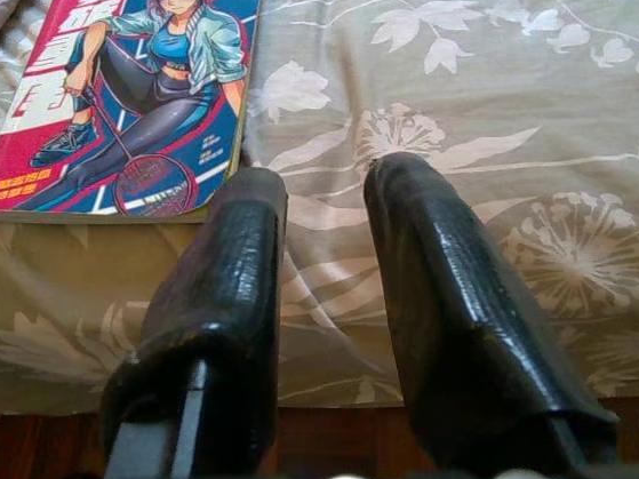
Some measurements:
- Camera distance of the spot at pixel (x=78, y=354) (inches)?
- Roughly 11 in.
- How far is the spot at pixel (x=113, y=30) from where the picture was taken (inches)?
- Roughly 12 in.
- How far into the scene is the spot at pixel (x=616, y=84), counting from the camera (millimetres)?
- Roughly 270 mm.
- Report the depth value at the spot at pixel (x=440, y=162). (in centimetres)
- Roughly 26 cm.
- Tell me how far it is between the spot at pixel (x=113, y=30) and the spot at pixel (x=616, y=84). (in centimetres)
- Roughly 32 cm.
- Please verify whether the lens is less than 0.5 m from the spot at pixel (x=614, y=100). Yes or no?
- Yes.
